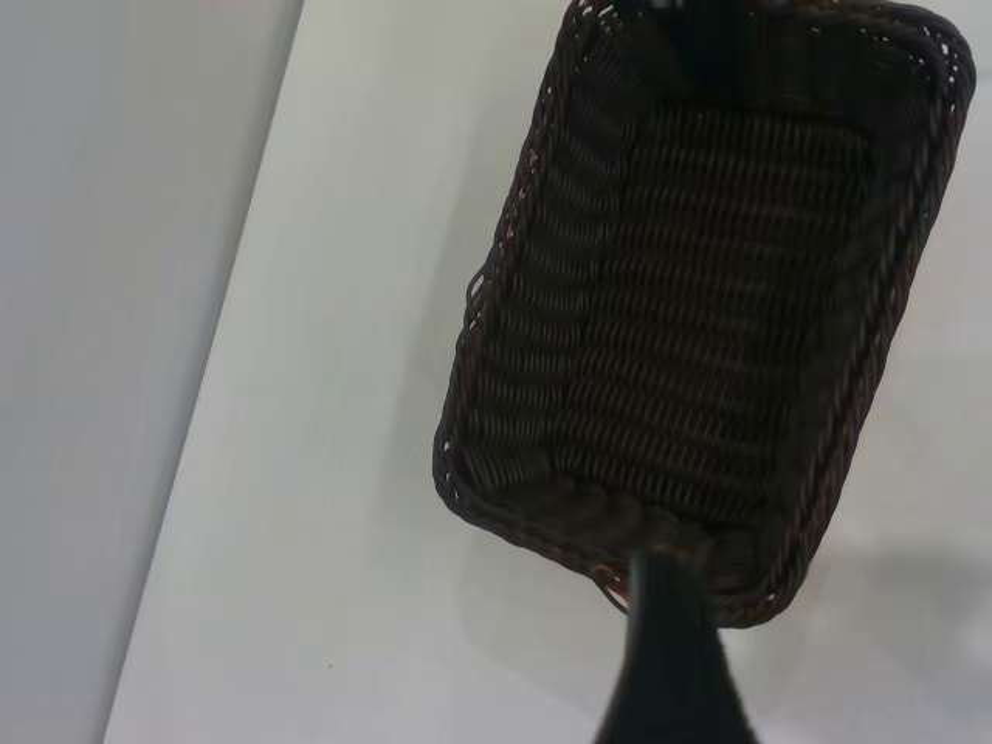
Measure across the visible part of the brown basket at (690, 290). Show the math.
Actual size ~ 21.6 cm
Opposite edges: (503, 210), (889, 342)
Apparent size = sqrt((889 - 503)**2 + (342 - 210)**2) = 408 px
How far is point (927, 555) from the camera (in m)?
0.540
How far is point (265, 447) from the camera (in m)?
0.689
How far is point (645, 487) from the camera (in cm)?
57.1
